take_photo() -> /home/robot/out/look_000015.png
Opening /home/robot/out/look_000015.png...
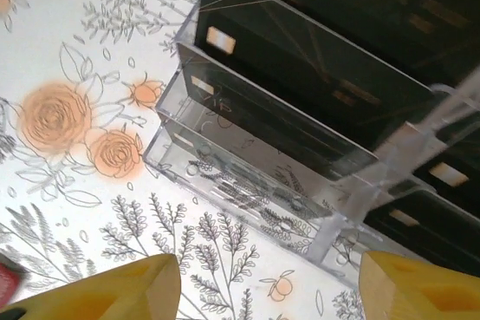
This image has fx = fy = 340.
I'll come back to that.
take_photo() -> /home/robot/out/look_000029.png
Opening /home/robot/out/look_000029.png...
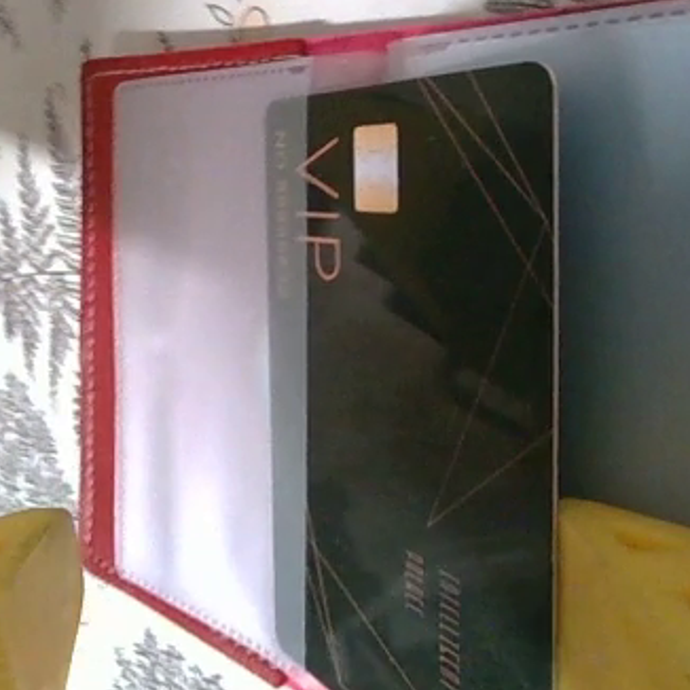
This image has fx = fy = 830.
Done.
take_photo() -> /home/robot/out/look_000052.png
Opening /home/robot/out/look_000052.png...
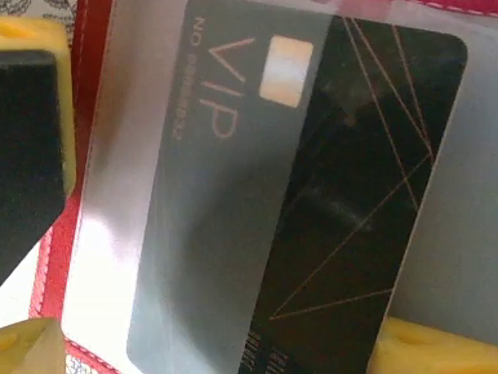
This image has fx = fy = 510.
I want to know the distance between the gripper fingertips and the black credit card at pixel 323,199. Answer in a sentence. It's 3.4 cm.
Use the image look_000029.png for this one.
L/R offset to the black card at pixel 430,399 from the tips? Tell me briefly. Looks like 1.5 cm right.
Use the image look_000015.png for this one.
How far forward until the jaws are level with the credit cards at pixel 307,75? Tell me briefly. Something like 5.2 cm.
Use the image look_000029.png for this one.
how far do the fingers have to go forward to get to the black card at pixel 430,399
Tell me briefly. Approximately 1.2 cm.
